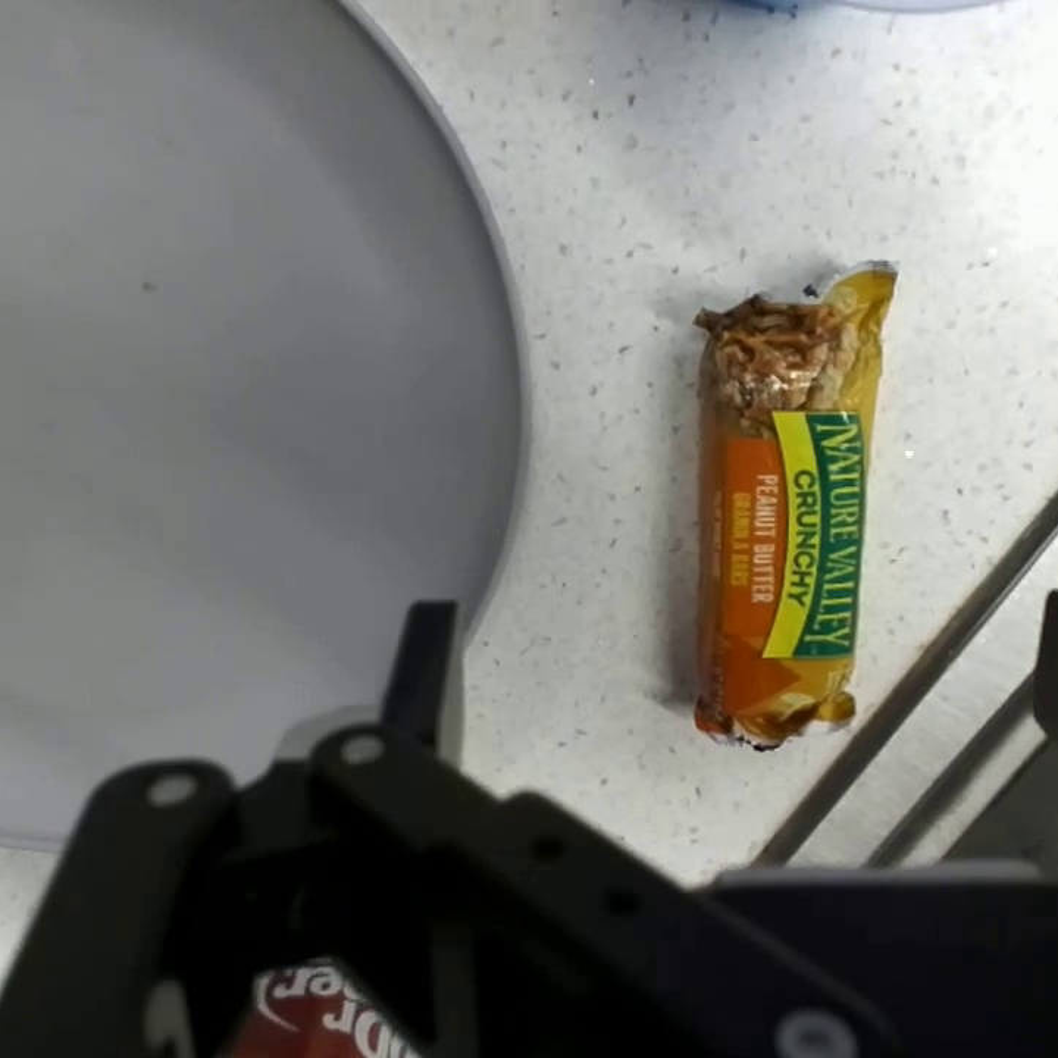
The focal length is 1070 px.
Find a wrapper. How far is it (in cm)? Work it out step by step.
Pixel: (791, 357)
Edges: (754, 746), (795, 303)
Size in the image = √((795 - 754)² + (746 - 303)²) = 445 px
Real size ≈ 11.8 cm
Depth = focal length · real size / size in the image = 1070 · 11.8 / 445 = 28.4 cm
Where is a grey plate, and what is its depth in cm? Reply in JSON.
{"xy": [65, 413], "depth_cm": 29.0}
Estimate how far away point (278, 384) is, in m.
0.286
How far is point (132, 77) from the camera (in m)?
0.266
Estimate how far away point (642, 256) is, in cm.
27.8
